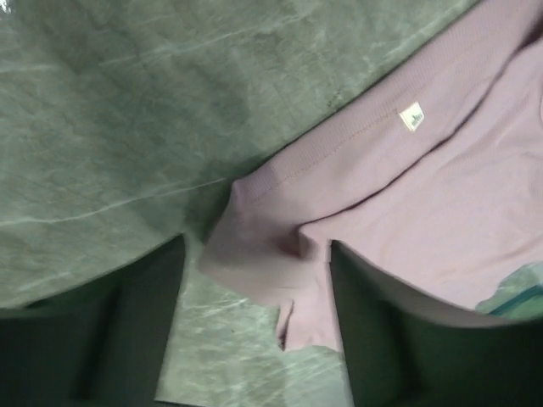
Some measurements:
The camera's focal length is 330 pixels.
From the viewpoint of this photo, the shoulder strap at column 264, row 264 is 10 inches away.
